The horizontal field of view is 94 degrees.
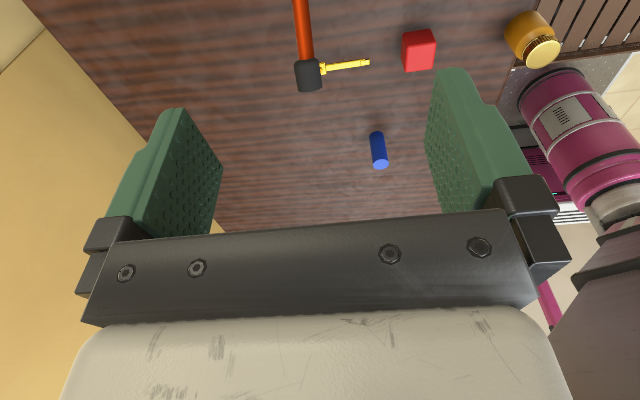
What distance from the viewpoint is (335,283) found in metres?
0.062

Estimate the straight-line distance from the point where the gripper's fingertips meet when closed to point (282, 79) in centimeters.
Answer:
52.6

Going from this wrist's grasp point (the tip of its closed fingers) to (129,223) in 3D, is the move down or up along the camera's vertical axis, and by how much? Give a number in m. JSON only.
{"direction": "down", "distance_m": 0.038}

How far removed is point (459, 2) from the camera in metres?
0.491

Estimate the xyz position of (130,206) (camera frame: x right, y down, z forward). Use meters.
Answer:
(-0.057, 0.002, 0.091)

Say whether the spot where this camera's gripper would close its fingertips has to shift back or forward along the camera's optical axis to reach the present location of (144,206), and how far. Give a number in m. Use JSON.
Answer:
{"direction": "back", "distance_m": 0.036}

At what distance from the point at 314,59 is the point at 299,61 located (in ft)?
0.052

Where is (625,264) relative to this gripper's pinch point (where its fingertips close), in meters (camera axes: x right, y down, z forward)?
(0.354, 0.105, 0.218)

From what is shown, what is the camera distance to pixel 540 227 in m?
0.069

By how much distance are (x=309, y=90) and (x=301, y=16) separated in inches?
2.94

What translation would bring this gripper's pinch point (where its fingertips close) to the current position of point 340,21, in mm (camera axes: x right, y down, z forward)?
(38, -273, 386)

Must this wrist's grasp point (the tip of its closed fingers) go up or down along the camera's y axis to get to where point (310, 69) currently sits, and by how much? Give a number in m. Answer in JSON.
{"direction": "up", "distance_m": 0.105}

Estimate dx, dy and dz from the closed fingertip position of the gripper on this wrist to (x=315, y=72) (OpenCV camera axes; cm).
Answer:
(-0.2, -10.3, 19.0)

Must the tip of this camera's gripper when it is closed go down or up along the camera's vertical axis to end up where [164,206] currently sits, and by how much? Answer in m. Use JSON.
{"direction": "down", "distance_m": 0.033}

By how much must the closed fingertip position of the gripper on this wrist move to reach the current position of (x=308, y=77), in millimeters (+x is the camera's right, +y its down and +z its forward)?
(-9, -98, 189)

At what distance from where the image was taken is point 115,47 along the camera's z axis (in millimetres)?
547

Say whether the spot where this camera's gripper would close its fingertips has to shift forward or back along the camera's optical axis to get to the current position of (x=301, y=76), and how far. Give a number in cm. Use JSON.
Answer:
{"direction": "forward", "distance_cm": 19.0}

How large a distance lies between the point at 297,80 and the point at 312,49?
3.7 cm

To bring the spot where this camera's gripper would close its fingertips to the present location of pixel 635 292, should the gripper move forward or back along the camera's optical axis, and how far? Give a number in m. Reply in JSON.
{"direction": "forward", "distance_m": 0.134}

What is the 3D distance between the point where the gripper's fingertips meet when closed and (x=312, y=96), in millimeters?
544
